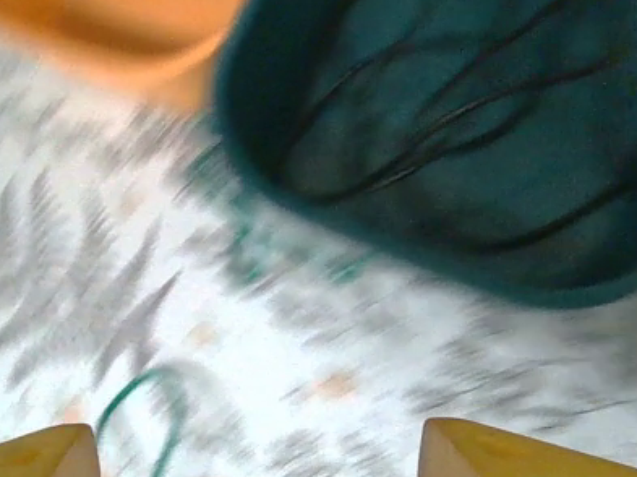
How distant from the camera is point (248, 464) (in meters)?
0.26

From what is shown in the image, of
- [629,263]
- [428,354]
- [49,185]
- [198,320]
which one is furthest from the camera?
[49,185]

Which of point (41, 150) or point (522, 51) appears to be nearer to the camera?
point (522, 51)

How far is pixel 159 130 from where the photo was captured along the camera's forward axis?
0.994ft

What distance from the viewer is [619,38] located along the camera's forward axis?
0.27m

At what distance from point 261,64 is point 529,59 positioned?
0.11 metres

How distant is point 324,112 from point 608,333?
0.14 m

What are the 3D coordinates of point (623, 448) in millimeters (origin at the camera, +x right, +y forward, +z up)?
(105, 234, -73)

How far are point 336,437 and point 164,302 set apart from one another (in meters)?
0.09

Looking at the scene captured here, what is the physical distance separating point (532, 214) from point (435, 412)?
8.5 centimetres

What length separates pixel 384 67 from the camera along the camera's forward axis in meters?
0.28

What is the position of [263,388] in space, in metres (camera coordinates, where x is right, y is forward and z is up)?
(-0.023, 0.261, -0.061)

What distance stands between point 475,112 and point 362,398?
125mm

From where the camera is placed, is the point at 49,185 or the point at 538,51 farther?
the point at 49,185

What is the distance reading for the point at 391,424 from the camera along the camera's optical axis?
0.25 metres

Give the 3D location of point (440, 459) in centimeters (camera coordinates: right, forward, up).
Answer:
(1.6, 8.8, -3.0)

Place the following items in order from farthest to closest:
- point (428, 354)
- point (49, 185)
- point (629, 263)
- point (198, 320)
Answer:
point (49, 185)
point (198, 320)
point (428, 354)
point (629, 263)

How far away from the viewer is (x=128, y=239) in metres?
0.29

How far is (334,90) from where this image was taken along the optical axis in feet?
0.93

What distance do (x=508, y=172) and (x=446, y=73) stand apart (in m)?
0.05

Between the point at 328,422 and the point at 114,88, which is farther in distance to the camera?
the point at 114,88

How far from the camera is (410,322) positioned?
258mm

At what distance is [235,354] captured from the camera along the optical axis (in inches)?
10.52
